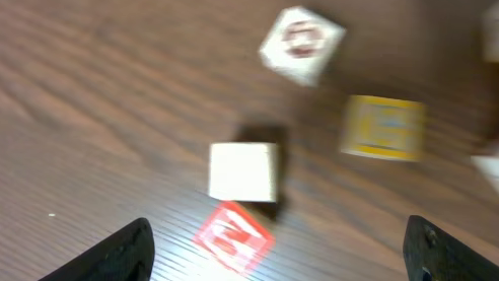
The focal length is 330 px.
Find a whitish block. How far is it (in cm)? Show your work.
Location: (303, 37)
Edge pixels: (283, 75), (316, 14)
Size in the image = sqrt((316 - 283)**2 + (75 - 14)**2) = 69 px
Actual size ~ 3.8 cm
Depth = focal length * actual size / size in the image = 330 * 3.8 / 69 = 18.2 cm
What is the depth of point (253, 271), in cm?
19.8
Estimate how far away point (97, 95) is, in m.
0.22
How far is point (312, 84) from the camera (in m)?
0.21
